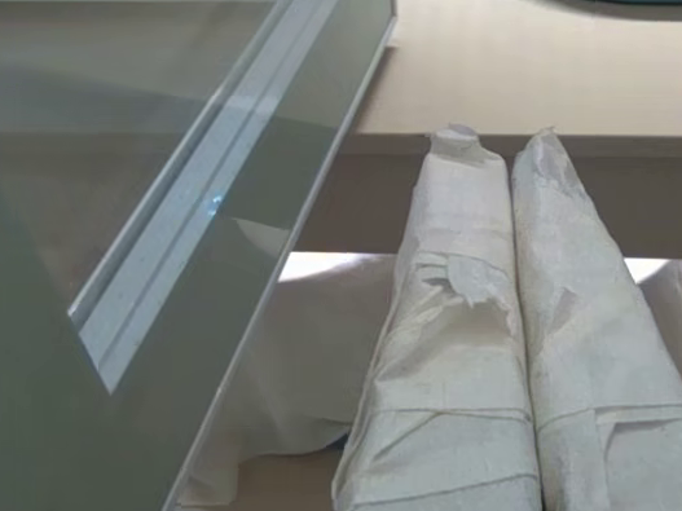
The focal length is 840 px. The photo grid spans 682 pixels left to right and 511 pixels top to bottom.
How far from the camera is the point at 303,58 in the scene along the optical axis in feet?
1.234

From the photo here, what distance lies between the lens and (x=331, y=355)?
762mm

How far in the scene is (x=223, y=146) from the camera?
1.029 ft

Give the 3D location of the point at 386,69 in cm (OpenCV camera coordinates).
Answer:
(2.7, -10.8, 48.2)

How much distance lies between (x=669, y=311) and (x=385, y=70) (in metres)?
0.361

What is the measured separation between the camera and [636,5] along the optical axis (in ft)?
1.653

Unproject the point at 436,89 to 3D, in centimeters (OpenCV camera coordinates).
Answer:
(5.4, -9.3, 46.4)

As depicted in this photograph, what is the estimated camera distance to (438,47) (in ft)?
1.612

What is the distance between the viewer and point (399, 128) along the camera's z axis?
444mm

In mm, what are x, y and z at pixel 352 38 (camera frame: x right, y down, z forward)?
(7, -113, 434)

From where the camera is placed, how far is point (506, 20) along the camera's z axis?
1.656ft

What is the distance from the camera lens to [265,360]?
0.770 metres

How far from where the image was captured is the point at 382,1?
47.8 cm
